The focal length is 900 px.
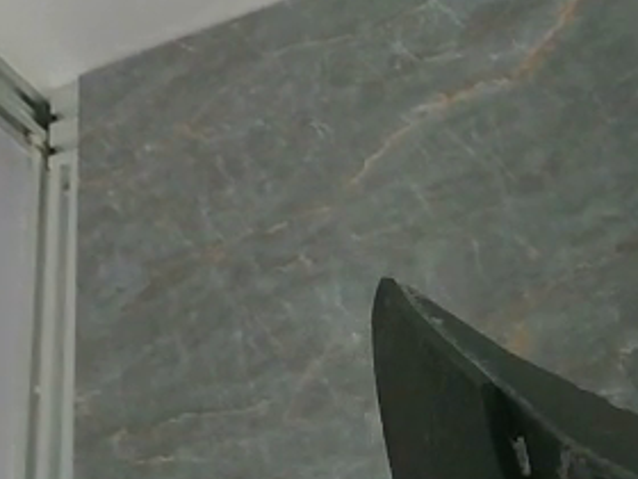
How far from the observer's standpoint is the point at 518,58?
53.5cm

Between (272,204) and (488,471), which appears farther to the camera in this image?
(272,204)

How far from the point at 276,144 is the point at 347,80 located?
0.060 metres

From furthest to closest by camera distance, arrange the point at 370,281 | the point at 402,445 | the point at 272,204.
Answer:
the point at 272,204 → the point at 370,281 → the point at 402,445

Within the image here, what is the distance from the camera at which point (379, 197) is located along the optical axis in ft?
1.732

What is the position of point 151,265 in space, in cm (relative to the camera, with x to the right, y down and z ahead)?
(-10.6, 1.7, 56.1)

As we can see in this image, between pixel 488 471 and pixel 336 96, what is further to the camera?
pixel 336 96

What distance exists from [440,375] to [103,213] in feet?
1.643

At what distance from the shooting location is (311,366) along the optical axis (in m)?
0.501

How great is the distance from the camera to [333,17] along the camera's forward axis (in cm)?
59.2

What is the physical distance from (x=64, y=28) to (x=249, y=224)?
0.687 feet

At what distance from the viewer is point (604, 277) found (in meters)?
0.470

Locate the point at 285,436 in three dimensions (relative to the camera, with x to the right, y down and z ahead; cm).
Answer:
(-1.9, 10.6, 48.9)

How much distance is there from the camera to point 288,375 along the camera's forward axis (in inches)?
19.80

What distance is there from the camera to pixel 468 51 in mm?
547

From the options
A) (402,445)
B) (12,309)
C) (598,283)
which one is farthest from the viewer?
(12,309)

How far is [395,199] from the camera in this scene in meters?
0.525

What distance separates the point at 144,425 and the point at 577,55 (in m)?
0.323

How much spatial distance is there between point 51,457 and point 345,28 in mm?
331

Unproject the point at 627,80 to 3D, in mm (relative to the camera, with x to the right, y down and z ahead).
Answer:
(163, -86, 508)

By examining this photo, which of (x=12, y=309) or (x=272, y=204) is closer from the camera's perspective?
(x=272, y=204)

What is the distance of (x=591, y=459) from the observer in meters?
0.083

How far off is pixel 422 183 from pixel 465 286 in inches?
2.64
